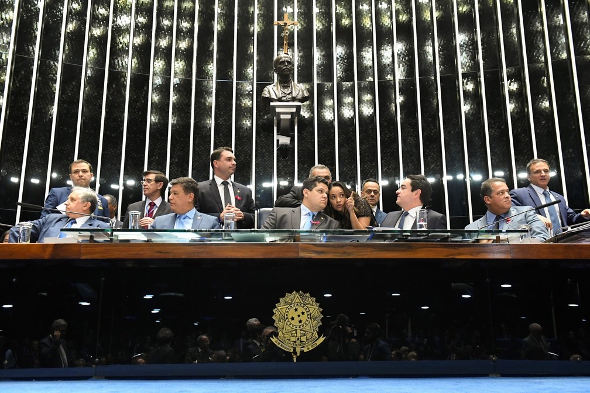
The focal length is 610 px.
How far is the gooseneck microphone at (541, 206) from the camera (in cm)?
279.7
